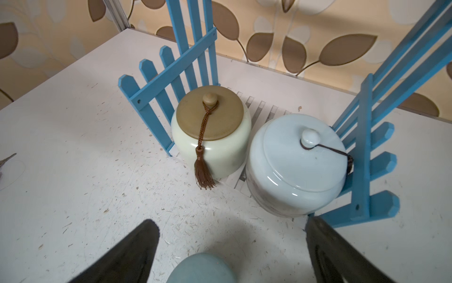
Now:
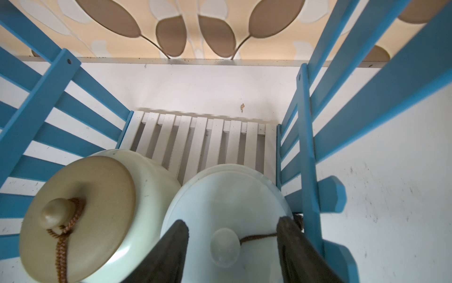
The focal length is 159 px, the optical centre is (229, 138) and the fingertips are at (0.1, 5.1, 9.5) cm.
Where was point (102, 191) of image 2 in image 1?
[227, 102]
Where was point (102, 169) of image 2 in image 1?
[228, 92]
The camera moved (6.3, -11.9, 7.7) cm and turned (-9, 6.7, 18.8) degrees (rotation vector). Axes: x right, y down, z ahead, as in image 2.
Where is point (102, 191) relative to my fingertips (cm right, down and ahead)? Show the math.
Match in image 1: (227, 102)
Lens distortion: small
Corrected for the turn = (227, 102) rotated by (9, -6.7, -18.8) degrees = (192, 80)
Shift in y = 80 - 191 = -111 px
Pixels from centre = 80 - 138 = -58 px
Depth = (focal length · move down - pixels from centre · move ahead) / shift = (159 · (-11.9) - (-58) · 7.7) / (-111) = (-1892.1 - (-446.6)) / (-111) = -1445.5 / (-111) = 13.0 cm
Right of the camera ≈ -10.5 cm
Down from the camera ≈ 4.1 cm
Offset = (right, down, depth) - fingertips = (-10.5, 4.1, 13.0) - (0.1, 5.1, 9.5) = (-10.6, -1.0, 3.5) cm
Between the fingers? no
